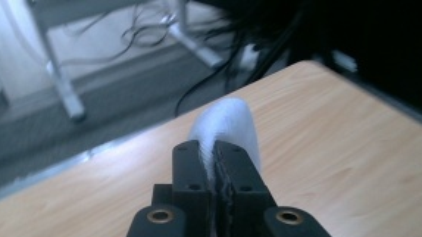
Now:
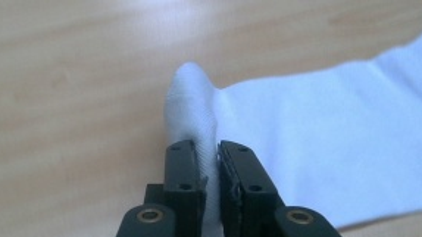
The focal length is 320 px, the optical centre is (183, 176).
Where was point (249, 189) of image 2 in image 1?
on the gripper
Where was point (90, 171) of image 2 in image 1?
out of view
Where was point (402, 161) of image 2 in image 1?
out of view
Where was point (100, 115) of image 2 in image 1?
out of view
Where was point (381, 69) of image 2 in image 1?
out of view
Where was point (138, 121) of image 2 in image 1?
out of view
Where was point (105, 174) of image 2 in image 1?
out of view
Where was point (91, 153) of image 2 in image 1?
out of view
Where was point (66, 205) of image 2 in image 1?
out of view
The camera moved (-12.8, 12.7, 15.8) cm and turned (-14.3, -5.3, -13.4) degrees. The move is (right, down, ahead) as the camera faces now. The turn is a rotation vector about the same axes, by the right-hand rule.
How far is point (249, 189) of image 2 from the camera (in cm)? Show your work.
In image 1: it moves with the camera, so can't triangulate
Depth by eye ≈ 8.4 cm
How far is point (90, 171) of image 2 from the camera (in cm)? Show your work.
In image 1: out of view, so can't triangulate
Depth by eye ≈ 14.3 cm
